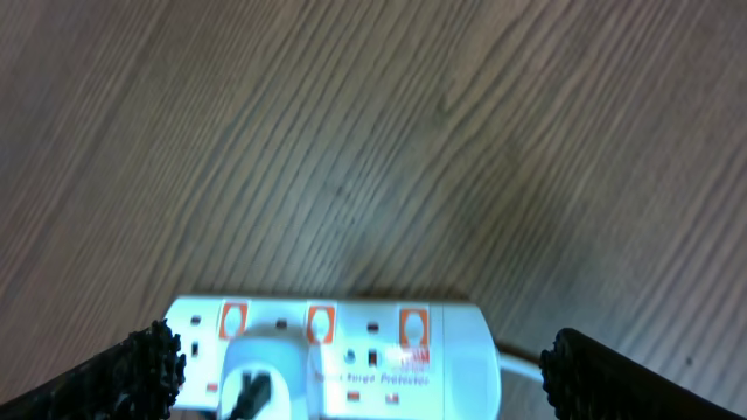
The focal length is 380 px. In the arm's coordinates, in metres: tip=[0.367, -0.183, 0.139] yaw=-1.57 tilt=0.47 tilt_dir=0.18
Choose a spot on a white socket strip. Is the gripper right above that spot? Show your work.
White socket strip: at (364, 359)
Spot straight below the gripper: (391, 272)
Gap right in the image ≈ -0.013 m
Gap up in the image ≈ -0.046 m
Image right, in the arm's axes = (cos(yaw), sin(yaw)) = (cos(-1.57), sin(-1.57)) = (0.001, -1.000)
Image up, in the arm's axes = (-sin(yaw), cos(yaw)) = (1.000, 0.001)
Move = gap right × image right + gap up × image up = -0.013 × (0.001, -1.000) + (-0.046) × (1.000, 0.001) = (-0.046, 0.013) m
Goal = tip + move = (0.367, -0.183) + (-0.046, 0.013) = (0.321, -0.170) m
Distance to move = √((-0.046)² + 0.013²) = 0.048 m
Lined up (within 0.02 m)? 0.048 ≥ 0.02, so no
